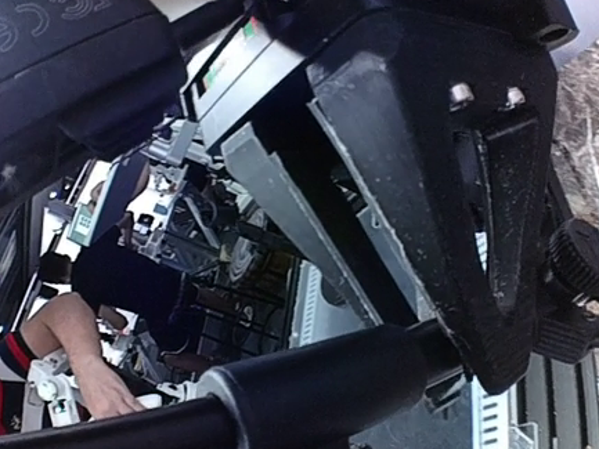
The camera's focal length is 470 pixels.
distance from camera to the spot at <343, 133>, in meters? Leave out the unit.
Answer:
0.081
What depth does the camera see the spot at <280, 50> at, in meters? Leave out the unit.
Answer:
0.086
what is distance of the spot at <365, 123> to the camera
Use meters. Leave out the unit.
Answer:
0.077
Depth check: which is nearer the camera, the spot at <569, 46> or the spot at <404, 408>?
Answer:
spot at <404, 408>
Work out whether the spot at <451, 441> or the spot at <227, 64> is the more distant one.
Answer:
spot at <451, 441>
